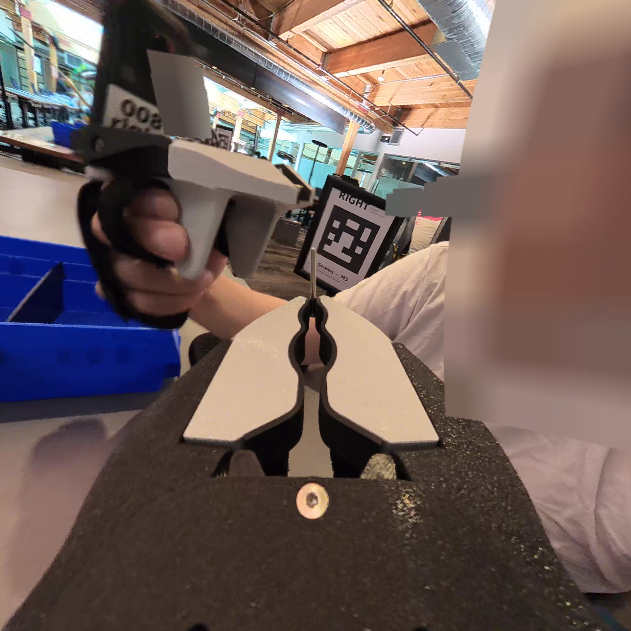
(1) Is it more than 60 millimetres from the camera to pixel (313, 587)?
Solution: No
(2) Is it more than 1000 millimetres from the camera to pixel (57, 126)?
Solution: Yes
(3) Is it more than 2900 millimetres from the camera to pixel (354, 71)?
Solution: Yes
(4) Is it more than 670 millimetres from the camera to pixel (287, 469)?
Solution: No
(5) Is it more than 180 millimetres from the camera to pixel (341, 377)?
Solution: No
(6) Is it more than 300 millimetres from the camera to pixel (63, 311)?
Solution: Yes
